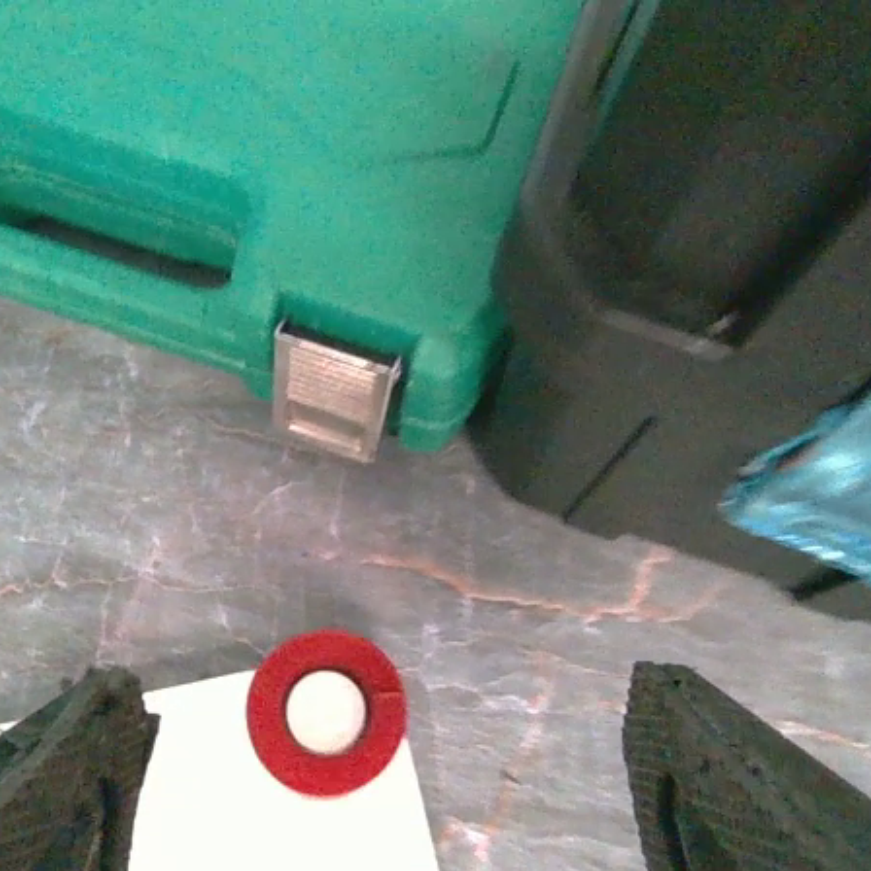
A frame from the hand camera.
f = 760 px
fingertip approach distance the green case at x=146, y=117:
0.16 metres
the green case at x=146, y=117 L/R of the fingertips:
Left
the small red spring at x=325, y=714 range from camera:
0.13 metres
wrist cam up-down from the tool axis to the green case at x=146, y=117:
Up by 0.07 metres
the small red spring at x=325, y=714 L/R of the fingertips:
Left
